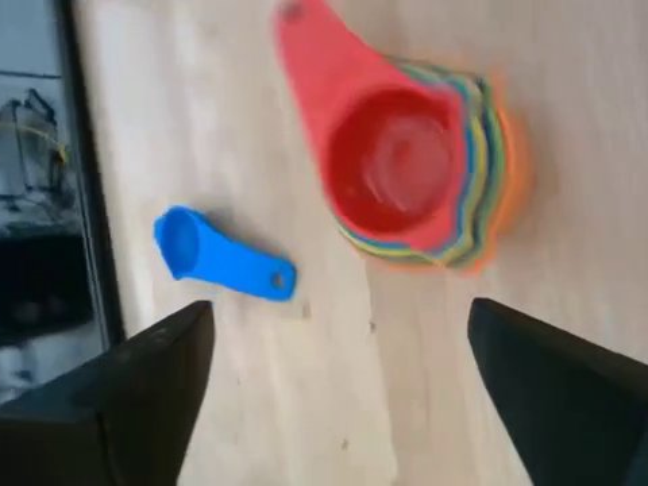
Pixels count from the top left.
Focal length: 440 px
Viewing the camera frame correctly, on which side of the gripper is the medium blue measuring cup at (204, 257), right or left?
left
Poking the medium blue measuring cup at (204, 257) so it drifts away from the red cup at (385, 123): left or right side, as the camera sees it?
right
